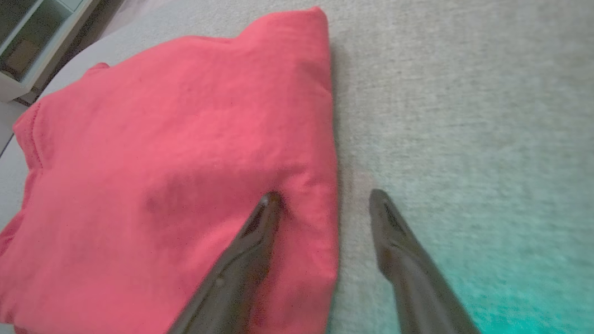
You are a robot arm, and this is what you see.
Along the camera's viewing axis, pixel <67, 138> is 0.167 metres out.
The distance between the lens and pixel <99, 92> is 0.166 metres.
The distance from pixel <180, 6> to pixel <67, 138> is 0.200 metres.
In this photo, of pixel <139, 5> and pixel <84, 89>, the one closer to the camera is pixel <84, 89>.
The range from the camera to pixel <180, 6> is 0.299 metres.
The distance from pixel <99, 92> to pixel <363, 175> is 0.159 metres.
Measured from the camera, the farther of pixel <363, 175> and pixel <58, 160> is pixel <58, 160>.
